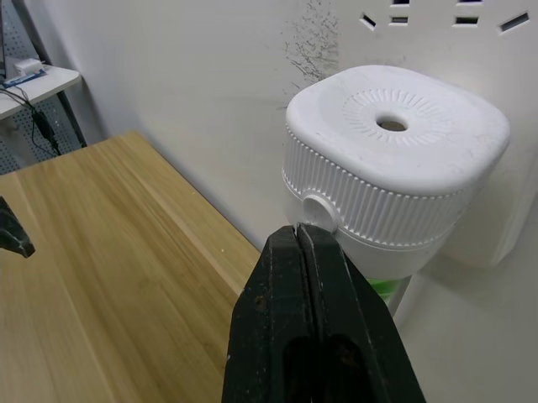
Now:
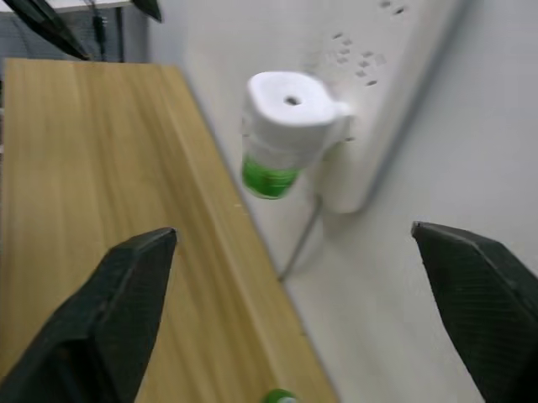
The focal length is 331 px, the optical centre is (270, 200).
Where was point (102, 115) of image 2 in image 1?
[68, 221]
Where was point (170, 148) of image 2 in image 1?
[158, 228]
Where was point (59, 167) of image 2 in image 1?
[32, 310]
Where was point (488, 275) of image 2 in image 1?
on the gripper
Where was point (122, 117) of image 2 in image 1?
[91, 214]
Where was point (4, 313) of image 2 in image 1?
out of view
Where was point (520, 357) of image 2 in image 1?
on the gripper
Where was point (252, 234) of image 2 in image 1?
hidden
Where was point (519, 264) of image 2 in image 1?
on the gripper
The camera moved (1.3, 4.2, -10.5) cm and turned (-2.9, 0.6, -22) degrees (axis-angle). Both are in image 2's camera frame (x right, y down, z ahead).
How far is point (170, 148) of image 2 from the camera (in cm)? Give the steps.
In image 1: (158, 228)
Lens distortion: small
Without the rotation = (158, 228) rotated by (2.9, -0.6, 22) degrees = (155, 167)
Shift in y = 167 - 148 = 19 px
Pixels from centre = 167 - 200 = -33 px
Depth = (focal length * move down - pixels from centre * move ahead) / shift = (331 * 4.2 - (-33) * (-10.5)) / 19 = (1390.2 - 346.5) / 19 = 1043.7 / 19 = 54.9 cm
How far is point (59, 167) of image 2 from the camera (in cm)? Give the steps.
In image 1: (32, 310)
Lens distortion: small
Without the rotation = (32, 310) rotated by (2.9, -0.6, 22) degrees = (8, 196)
Shift in x = 8 - 59 = -51 px
Pixels from centre = 8 - 270 = -262 px
Depth = (focal length * move right - pixels from centre * move ahead) / shift = (331 * 1.3 - (-262) * (-10.5)) / (-51) = (430.3 - 2751) / (-51) = -2320.7 / (-51) = 45.5 cm
